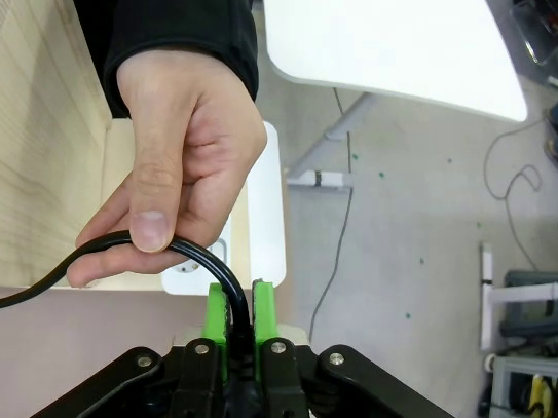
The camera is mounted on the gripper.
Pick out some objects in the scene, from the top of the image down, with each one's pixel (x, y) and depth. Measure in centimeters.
1. gray cable: [522, 174], 169.0 cm
2. white power strip: [188, 277], 35.4 cm

